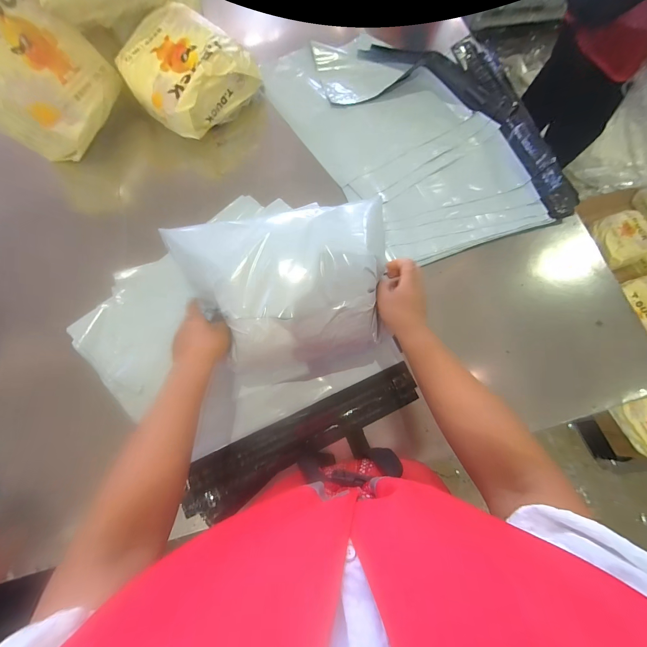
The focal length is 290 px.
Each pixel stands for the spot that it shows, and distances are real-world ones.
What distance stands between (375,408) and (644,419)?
1.390m

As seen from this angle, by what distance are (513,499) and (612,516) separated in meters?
1.628

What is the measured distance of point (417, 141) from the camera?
707 millimetres

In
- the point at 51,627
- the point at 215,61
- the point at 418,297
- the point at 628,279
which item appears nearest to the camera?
the point at 51,627

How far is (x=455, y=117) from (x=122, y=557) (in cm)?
97.2

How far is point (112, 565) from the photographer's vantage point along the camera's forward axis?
0.826 ft

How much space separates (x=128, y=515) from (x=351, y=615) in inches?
8.82

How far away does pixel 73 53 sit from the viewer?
59.7 cm

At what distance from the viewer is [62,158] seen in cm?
63.5

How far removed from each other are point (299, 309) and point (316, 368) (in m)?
0.148

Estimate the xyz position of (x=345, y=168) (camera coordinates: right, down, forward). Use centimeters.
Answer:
(5.2, -35.5, 67.4)

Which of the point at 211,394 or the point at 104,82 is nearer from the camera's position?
the point at 211,394

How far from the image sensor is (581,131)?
1.279 metres

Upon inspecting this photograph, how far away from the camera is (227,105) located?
27.05 inches

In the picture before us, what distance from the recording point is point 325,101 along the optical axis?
729 millimetres

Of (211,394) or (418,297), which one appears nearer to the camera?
(418,297)

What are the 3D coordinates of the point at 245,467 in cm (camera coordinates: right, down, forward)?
(-13.1, 24.2, 49.5)

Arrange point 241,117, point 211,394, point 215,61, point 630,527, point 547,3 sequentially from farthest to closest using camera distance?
point 547,3
point 630,527
point 241,117
point 215,61
point 211,394

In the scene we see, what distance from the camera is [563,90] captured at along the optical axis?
121.9cm

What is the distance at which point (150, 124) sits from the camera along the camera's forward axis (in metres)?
0.775

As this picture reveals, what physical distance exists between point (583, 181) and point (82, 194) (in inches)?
90.83

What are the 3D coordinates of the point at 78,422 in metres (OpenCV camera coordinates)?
(-0.594, 0.240, 0.713)
